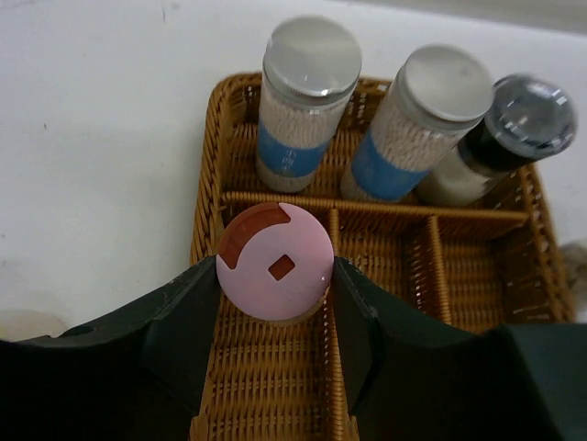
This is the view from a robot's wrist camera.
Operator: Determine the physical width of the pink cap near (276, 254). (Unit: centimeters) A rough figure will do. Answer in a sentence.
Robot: The true width of the pink cap near (276, 254) is 5 centimeters.
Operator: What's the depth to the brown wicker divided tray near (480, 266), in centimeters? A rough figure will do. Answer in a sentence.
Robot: From the lens, the brown wicker divided tray near (480, 266) is about 34 centimeters away.
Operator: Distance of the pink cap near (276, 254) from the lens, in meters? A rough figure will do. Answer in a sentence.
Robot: The distance between the lens and the pink cap near (276, 254) is 0.14 meters.
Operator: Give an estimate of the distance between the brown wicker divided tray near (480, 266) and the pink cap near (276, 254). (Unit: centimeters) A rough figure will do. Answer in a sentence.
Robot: The brown wicker divided tray near (480, 266) and the pink cap near (276, 254) sit about 27 centimeters from each other.
